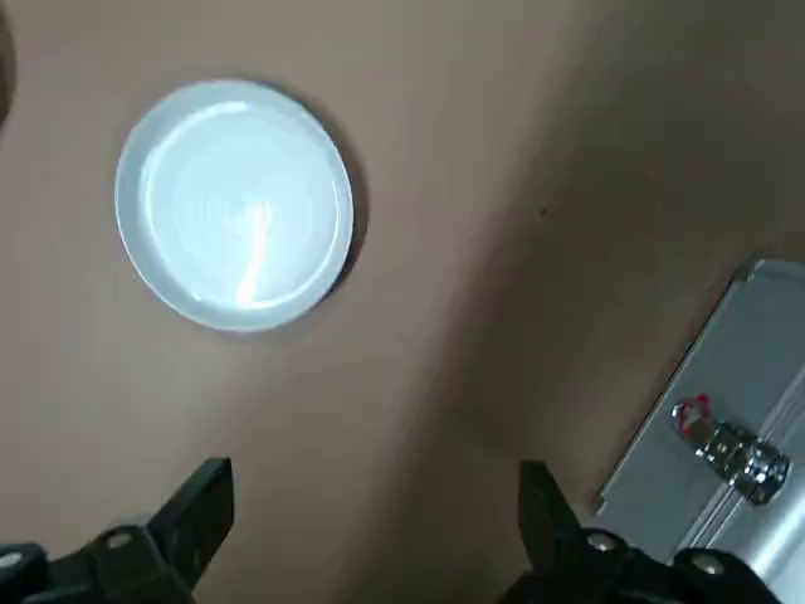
Edge to edge, how wide is the gray plate at 233,205? Roughly is fine.
Answer:
185 millimetres.
